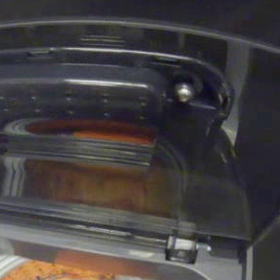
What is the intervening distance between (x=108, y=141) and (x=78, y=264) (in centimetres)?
17.7

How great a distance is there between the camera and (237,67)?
0.508 ft

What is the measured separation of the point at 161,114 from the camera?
17.7cm

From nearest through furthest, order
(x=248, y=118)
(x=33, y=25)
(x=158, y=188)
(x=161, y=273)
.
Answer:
(x=33, y=25) → (x=248, y=118) → (x=158, y=188) → (x=161, y=273)

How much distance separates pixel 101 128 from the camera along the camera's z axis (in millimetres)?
189

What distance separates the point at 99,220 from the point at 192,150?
12.7 centimetres

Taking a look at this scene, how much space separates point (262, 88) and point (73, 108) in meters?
0.109

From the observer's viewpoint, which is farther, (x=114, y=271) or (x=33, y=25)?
(x=114, y=271)

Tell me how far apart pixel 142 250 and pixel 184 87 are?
18.3 cm

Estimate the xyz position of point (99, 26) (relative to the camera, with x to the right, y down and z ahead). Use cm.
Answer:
(-1.6, -6.7, 14.7)

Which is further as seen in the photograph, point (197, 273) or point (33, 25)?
point (197, 273)

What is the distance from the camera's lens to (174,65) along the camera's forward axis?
0.159 m

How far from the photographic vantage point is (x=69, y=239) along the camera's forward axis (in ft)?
0.894

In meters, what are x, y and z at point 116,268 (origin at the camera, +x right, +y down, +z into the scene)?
(-0.019, 0.146, 0.284)

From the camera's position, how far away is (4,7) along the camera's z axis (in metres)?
0.401

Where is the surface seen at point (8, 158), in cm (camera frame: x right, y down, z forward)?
(-9.8, 1.4, 21.7)

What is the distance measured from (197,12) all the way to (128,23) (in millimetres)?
349

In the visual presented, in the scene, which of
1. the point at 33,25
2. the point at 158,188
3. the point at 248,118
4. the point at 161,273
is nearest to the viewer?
the point at 33,25

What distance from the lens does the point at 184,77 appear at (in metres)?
0.163

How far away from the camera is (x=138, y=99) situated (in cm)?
17.0

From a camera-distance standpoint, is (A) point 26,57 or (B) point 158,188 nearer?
(A) point 26,57

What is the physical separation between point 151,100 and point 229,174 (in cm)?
8.3

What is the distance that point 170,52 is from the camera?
6.08 inches
